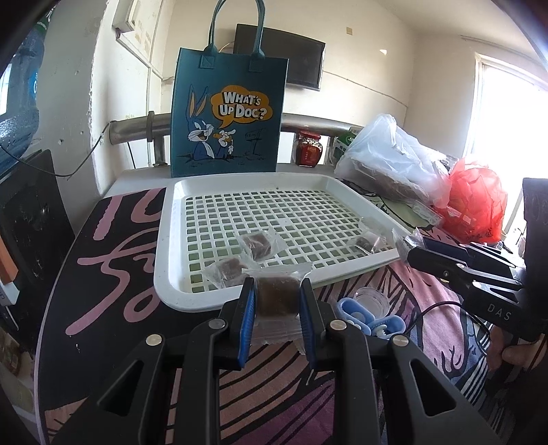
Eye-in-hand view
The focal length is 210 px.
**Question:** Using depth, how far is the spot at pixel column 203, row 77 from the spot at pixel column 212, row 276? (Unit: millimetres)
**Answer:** approx. 411 mm

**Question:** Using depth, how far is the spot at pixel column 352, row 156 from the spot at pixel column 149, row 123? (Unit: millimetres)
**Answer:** approx. 519 mm

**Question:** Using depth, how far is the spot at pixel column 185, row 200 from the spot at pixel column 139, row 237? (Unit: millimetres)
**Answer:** approx. 99 mm

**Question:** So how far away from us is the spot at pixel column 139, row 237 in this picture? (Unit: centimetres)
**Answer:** approx. 23.2 cm

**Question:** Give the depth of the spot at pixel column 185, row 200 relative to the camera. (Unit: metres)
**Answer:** approx. 0.307 m

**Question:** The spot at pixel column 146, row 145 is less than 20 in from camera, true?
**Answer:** no

